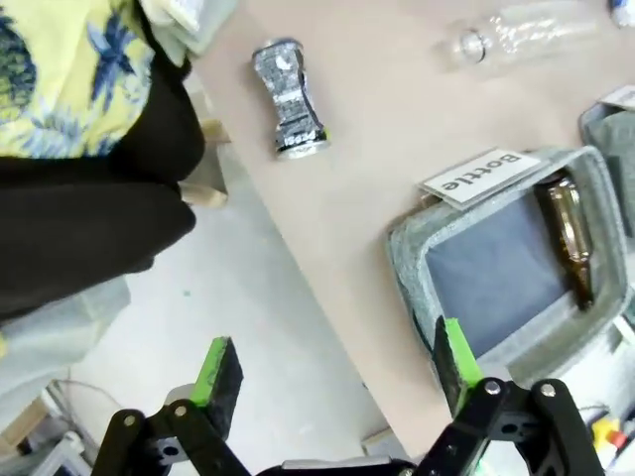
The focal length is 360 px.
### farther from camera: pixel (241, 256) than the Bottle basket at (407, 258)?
yes

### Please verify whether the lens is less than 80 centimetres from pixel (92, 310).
yes

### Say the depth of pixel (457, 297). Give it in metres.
Maybe 0.386 metres.

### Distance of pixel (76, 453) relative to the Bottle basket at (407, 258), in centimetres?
The distance is about 177.9 centimetres.

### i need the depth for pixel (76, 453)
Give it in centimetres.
Estimated at 119.8 centimetres.

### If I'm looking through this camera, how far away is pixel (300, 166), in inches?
Roughly 14.1 inches.

